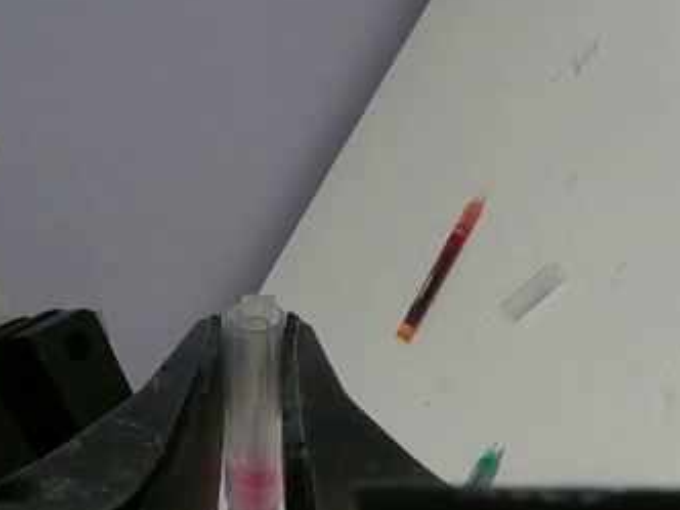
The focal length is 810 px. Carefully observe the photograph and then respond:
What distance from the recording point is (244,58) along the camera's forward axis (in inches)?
29.27

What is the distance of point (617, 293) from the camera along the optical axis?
18.53 inches

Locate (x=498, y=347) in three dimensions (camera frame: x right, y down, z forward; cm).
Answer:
(10.0, 5.8, 51.8)

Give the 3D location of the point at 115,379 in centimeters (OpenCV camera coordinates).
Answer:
(-5.9, 3.3, 20.9)

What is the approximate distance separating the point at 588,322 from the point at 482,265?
0.10m

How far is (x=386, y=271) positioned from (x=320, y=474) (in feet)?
1.85

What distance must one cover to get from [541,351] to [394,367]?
0.410 feet

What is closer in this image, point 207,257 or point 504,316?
point 504,316

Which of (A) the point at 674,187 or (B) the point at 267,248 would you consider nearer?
(A) the point at 674,187

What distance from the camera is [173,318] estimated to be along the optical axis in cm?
76.3

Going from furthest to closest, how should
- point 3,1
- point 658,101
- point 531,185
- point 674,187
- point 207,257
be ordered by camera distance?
point 207,257
point 3,1
point 531,185
point 658,101
point 674,187

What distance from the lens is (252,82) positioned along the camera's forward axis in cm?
75.2

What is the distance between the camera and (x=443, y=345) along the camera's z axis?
1.825 ft

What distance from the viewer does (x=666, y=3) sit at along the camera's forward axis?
55.1cm

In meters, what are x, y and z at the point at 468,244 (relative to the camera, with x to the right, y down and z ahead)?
(0.091, -0.007, 0.586)

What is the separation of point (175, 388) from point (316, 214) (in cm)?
66.2

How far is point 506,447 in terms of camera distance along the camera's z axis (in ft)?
1.57

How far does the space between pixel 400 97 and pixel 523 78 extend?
15.2cm

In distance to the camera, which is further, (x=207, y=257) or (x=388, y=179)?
(x=207, y=257)

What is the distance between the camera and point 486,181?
60.4 centimetres

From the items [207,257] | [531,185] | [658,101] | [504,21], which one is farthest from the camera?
[207,257]

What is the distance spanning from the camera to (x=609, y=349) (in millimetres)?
457

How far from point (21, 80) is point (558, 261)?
0.45 m
